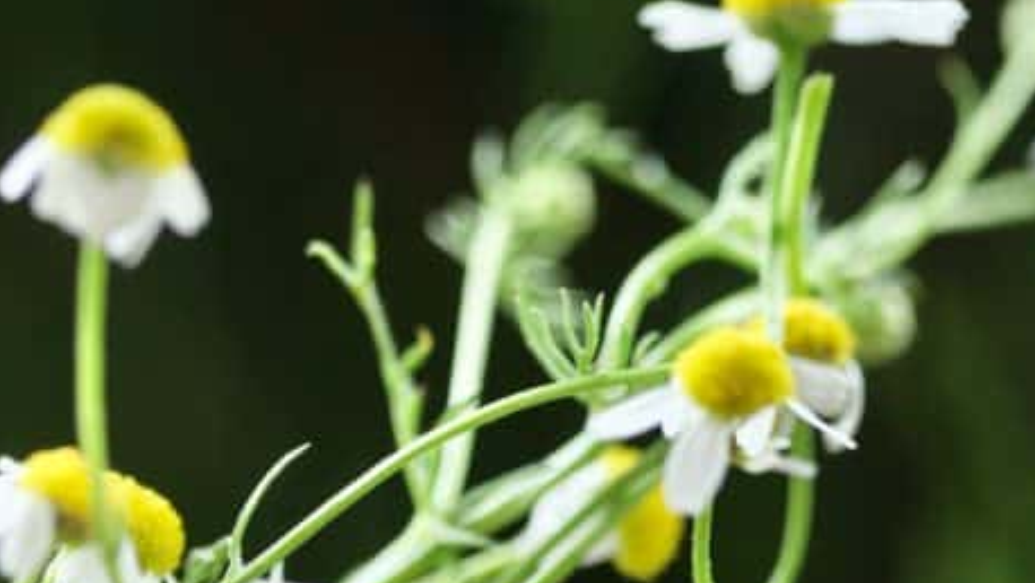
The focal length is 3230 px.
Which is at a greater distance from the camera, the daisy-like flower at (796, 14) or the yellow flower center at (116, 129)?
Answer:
daisy-like flower
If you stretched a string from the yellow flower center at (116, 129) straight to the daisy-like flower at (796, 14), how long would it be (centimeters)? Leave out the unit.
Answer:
5.5
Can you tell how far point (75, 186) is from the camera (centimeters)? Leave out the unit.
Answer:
18.6
